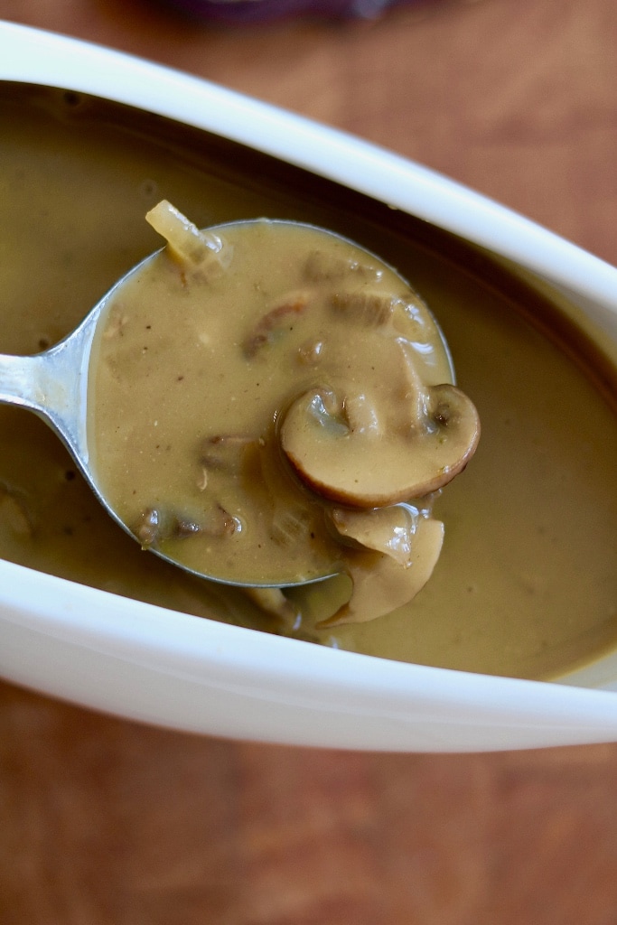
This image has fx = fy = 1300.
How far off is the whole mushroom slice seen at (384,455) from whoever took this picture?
177 mm
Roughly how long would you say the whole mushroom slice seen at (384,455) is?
26 mm
